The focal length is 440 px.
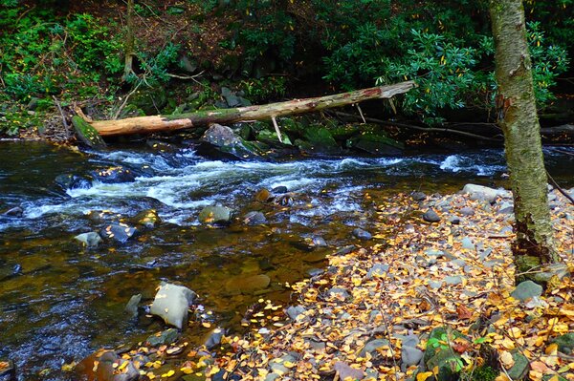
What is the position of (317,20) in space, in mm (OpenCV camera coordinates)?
(912, -5151, 13406)

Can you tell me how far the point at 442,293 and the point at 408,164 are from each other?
7261mm

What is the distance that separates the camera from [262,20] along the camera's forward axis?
13727 millimetres

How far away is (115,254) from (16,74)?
31.9ft

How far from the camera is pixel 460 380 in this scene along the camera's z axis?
253 cm

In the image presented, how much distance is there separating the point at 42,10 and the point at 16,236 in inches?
457

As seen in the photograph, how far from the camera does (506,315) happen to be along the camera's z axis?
309cm

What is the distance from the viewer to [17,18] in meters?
14.3

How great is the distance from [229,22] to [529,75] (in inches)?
531

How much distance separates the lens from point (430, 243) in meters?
5.79

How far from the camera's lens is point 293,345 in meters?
3.90

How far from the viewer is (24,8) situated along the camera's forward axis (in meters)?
14.8

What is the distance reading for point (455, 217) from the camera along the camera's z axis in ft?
21.7

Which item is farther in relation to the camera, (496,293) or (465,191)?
(465,191)

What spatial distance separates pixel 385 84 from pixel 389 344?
393 inches

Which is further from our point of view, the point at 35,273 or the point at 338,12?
the point at 338,12

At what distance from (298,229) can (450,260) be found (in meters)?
2.46

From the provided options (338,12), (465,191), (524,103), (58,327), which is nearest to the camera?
(524,103)

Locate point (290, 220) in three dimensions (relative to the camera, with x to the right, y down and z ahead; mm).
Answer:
(55, 485, 7250)

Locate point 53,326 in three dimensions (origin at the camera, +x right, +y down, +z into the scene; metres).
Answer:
(-2.31, 1.34, 4.38)

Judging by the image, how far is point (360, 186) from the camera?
29.8 feet

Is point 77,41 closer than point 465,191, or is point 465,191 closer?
point 465,191

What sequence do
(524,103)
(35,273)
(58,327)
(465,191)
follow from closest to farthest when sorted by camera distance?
(524,103), (58,327), (35,273), (465,191)
